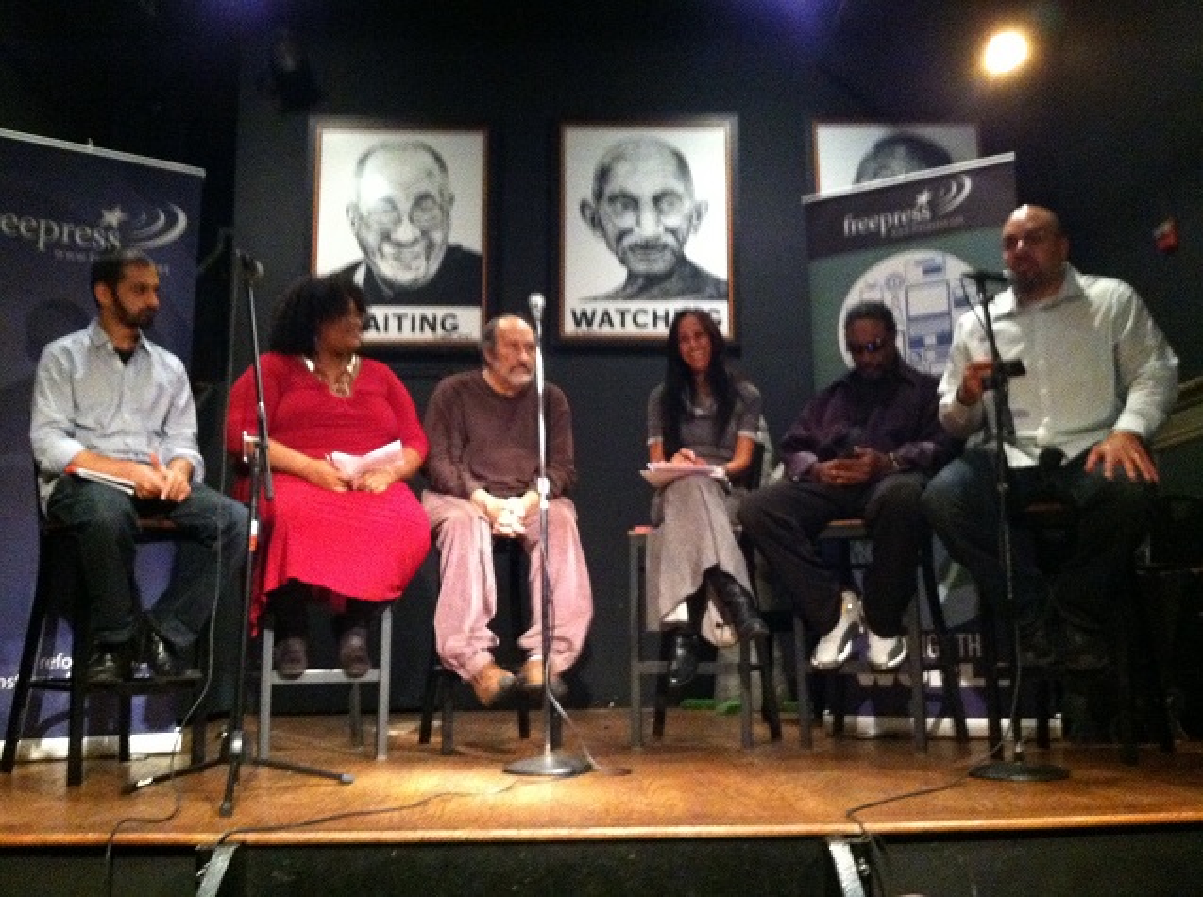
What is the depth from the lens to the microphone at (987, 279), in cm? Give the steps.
Edge pixels: (963, 277), (1008, 277)
Real size across the view ≈ 12.0 cm
Size in pixels = 1008 - 963 = 45 px
Focal length ≈ 1080 px
Depth = focal length × real size / size in pixels = 1080 × 12.0 / 45 = 288.0 cm
